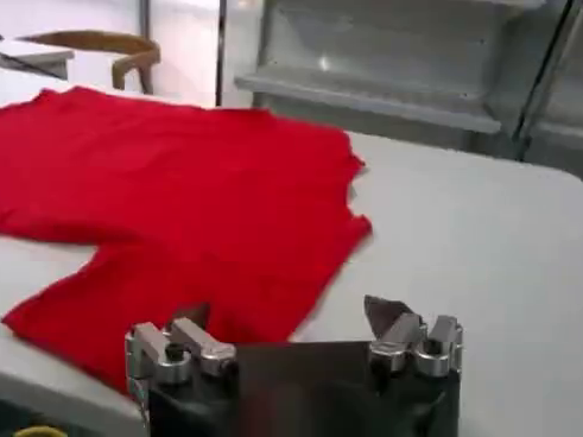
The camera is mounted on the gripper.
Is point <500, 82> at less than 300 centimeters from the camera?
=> Yep.
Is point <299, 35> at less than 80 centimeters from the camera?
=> Nope.
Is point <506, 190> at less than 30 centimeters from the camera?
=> Nope.
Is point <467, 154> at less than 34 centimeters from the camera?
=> Nope.
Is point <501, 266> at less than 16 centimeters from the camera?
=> Nope.
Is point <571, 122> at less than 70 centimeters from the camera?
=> Nope.
